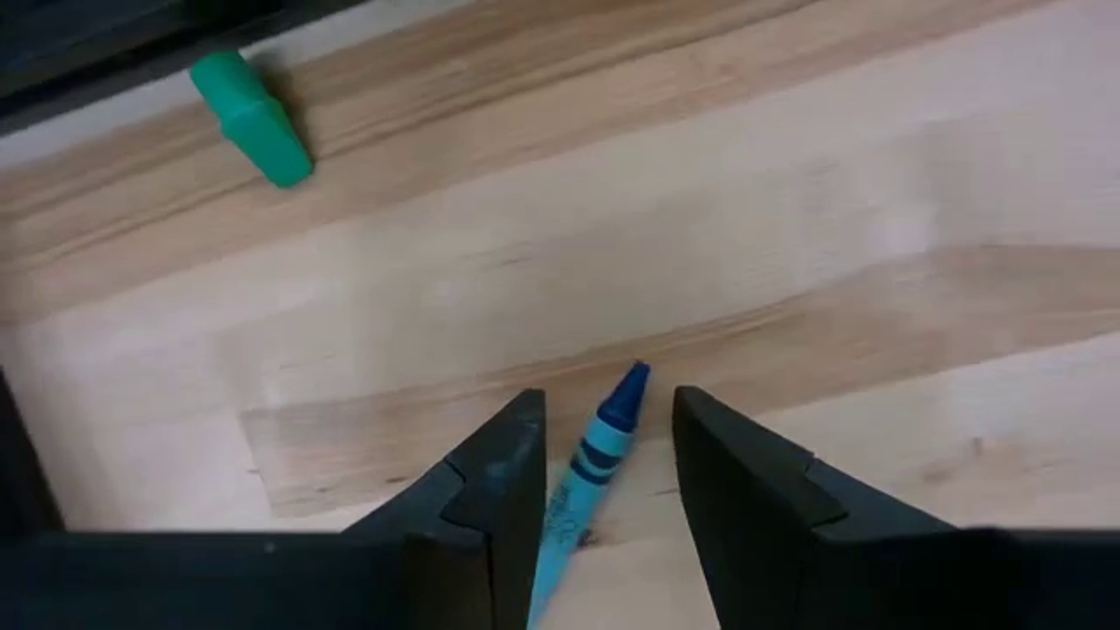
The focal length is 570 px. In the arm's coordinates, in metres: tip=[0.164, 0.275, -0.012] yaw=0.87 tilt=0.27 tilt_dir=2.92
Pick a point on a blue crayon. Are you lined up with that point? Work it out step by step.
Blue crayon: pixel (595, 459)
Spot straight below the gripper: (616, 418)
Error right in the picture ≈ -0.003 m
Error up in the picture ≈ -0.005 m
Picture right, in the arm's axes = (cos(yaw), sin(yaw)) = (cos(0.87), sin(0.87)) = (0.645, 0.764)
Picture up, in the arm's axes = (-sin(yaw), cos(yaw)) = (-0.764, 0.645)
Move = error right × picture right + error up × picture up = -0.003 × (0.645, 0.764) + (-0.005) × (-0.764, 0.645) = (0.002, -0.006) m
Goal = tip + move = (0.164, 0.275) + (0.002, -0.006) = (0.166, 0.269) m
Distance to move = √(0.002² + (-0.006)²) = 0.006 m
Lined up (within 0.02 m)? 0.006 < 0.02, so yes
